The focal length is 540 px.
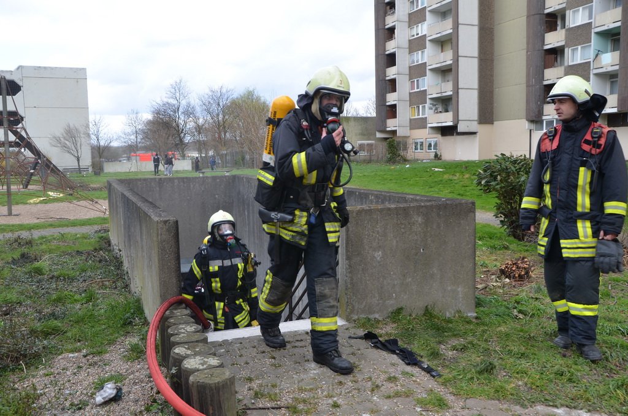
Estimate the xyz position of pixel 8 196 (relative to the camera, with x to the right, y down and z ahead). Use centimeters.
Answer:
(-956, -37, 1698)

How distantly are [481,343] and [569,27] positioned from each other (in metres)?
32.9

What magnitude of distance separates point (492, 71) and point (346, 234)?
37.2 m

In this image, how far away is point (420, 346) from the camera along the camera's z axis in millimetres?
4324

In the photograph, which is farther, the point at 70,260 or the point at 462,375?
the point at 70,260

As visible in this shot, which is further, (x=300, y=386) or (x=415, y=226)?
(x=415, y=226)

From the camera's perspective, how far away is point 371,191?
277 inches

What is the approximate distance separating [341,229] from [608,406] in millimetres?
2391

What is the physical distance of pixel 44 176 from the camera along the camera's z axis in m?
27.0

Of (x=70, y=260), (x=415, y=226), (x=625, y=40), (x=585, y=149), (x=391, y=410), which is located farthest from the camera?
(x=625, y=40)

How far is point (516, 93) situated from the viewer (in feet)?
120

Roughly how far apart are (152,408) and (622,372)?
326 centimetres

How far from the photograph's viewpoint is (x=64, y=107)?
170ft

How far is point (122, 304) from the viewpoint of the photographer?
631 centimetres

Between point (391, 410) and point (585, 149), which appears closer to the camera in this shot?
point (391, 410)

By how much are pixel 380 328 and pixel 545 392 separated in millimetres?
1559

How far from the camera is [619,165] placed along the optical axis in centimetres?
389

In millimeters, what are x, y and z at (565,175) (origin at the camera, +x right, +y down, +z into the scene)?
(1880, -246, 4066)

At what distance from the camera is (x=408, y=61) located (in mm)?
44625

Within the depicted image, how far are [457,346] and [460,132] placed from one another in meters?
36.5

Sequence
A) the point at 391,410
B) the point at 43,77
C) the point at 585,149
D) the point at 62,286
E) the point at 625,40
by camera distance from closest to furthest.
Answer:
the point at 391,410 < the point at 585,149 < the point at 62,286 < the point at 625,40 < the point at 43,77

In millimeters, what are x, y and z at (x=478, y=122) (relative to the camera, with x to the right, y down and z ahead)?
(11754, -6107, 38781)

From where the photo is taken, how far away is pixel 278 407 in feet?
11.0
